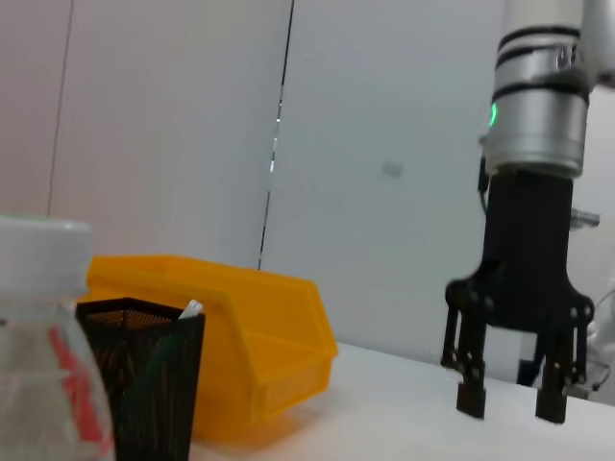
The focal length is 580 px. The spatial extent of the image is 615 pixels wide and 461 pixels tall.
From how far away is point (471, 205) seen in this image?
31.79 inches

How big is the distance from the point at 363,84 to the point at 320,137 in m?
0.101

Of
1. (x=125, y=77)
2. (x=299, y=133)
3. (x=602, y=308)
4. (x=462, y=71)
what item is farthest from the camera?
(x=602, y=308)

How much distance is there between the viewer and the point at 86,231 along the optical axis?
0.157 metres

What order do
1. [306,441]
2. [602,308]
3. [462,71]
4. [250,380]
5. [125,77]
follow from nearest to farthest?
[250,380] → [306,441] → [125,77] → [462,71] → [602,308]

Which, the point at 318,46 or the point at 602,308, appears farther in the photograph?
the point at 602,308

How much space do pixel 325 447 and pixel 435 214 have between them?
0.434 meters

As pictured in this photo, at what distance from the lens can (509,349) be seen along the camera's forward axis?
2.589ft

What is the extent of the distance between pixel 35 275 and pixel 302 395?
15.02 inches

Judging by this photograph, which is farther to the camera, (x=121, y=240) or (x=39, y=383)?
(x=121, y=240)

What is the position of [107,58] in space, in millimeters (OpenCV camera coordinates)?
(-203, -184, 619)

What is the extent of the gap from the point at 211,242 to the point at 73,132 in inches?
10.69

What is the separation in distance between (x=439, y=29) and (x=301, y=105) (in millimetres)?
226

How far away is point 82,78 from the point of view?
59.5 centimetres

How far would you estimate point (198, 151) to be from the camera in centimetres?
76.6

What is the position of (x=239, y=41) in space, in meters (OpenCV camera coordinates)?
(-0.085, -0.265, 0.813)

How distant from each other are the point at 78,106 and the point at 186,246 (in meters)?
0.239

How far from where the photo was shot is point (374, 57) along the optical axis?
2.820ft

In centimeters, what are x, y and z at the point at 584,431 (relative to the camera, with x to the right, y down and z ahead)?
(28.7, 20.2, 59.9)

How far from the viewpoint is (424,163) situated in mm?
830

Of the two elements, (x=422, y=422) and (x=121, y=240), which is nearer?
(x=422, y=422)

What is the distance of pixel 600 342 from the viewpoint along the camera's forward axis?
67.54 inches

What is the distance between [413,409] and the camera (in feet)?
1.984
